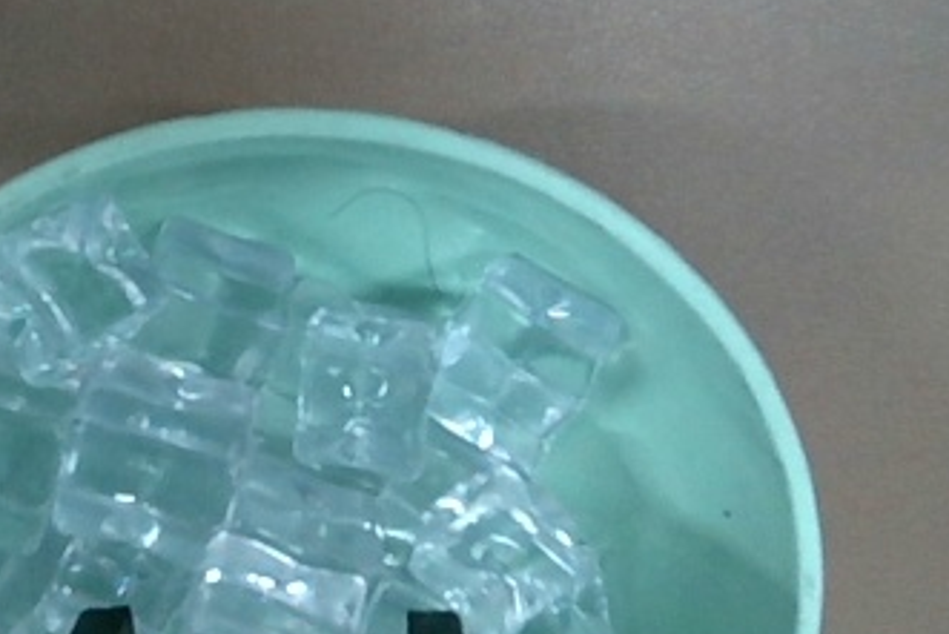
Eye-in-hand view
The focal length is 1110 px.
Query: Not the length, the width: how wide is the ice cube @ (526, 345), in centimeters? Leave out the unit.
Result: 2.3
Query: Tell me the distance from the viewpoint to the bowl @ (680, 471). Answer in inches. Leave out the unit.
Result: 6.5
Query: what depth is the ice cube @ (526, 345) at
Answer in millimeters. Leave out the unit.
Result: 171
